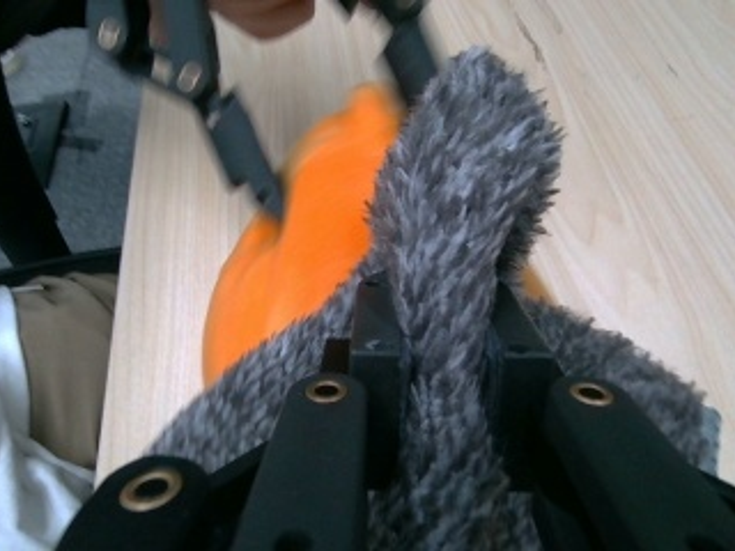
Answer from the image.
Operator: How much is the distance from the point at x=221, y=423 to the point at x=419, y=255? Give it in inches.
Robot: 1.7
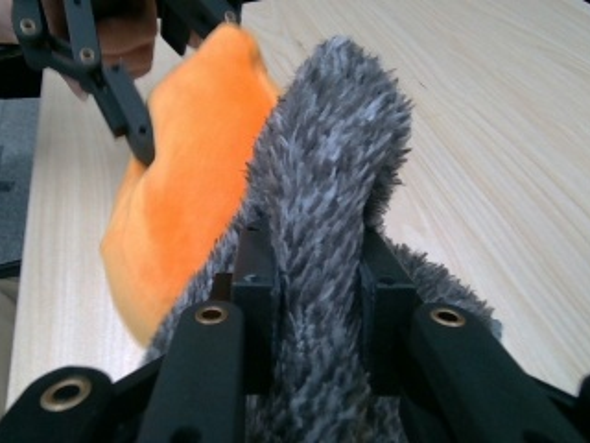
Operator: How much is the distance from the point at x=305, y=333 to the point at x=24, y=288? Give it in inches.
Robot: 9.3
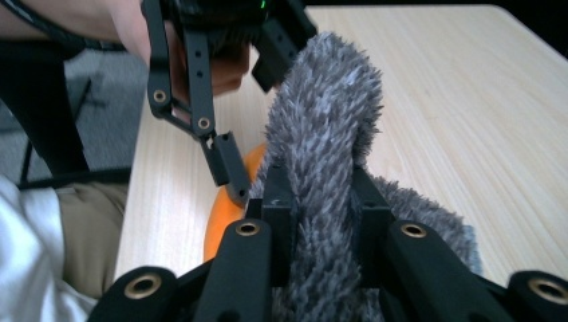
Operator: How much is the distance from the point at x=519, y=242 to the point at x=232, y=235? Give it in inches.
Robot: 11.5
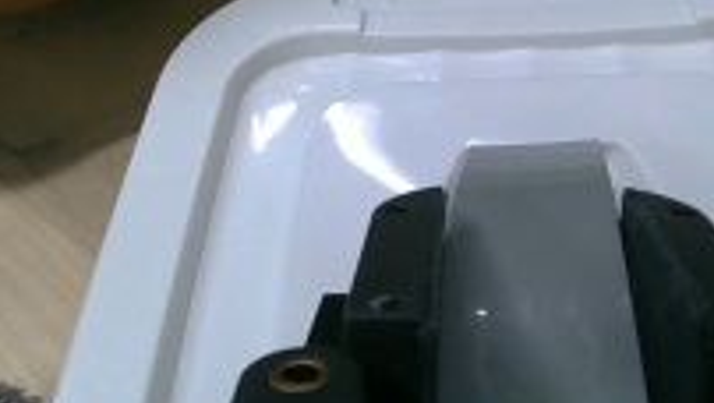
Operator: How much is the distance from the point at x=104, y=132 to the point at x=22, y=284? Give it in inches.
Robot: 2.1
